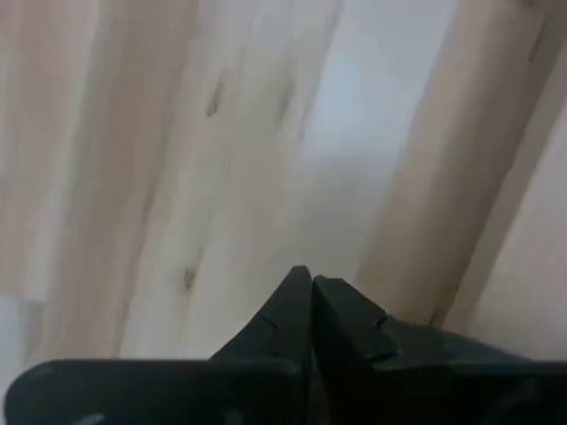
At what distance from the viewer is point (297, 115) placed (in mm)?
157

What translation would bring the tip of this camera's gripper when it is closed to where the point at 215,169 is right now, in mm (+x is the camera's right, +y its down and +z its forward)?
(-36, -37, 49)

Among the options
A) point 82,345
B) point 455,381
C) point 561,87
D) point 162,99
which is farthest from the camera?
point 82,345

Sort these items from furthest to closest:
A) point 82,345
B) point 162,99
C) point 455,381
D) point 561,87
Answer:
point 82,345 > point 162,99 > point 561,87 > point 455,381

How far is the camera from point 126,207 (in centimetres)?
15.8

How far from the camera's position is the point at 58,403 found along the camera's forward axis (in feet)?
0.12

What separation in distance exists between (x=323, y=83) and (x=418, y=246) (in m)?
0.09

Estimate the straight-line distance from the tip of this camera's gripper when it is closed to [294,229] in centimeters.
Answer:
6.1

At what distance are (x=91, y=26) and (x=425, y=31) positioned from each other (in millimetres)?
129

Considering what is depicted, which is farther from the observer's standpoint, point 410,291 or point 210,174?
point 410,291

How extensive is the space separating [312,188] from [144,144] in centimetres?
7.1

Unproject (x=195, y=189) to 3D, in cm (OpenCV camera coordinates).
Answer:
(-3.7, -1.0, 16.0)

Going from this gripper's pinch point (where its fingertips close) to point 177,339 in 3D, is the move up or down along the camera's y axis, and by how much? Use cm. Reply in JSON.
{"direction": "down", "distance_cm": 4.0}

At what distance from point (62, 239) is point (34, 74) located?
0.216 feet

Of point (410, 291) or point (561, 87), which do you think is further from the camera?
point (410, 291)

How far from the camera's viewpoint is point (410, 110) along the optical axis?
0.529 feet

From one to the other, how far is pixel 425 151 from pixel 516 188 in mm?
42

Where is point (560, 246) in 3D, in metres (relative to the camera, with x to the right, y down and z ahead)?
(0.095, 0.012, 0.133)

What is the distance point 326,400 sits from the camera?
0.09 m

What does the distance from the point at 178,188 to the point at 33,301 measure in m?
0.08

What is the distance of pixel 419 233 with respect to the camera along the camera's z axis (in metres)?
0.17

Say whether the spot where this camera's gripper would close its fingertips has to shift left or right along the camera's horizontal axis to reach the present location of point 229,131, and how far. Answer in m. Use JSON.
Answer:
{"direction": "left", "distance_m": 0.029}

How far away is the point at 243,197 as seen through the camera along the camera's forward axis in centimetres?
16.3

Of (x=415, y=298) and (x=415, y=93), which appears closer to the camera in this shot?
(x=415, y=93)

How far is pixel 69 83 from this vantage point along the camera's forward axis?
0.14 meters

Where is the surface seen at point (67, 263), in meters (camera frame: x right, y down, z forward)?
(-0.093, 0.022, 0.161)

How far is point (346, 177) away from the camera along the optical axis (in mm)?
165
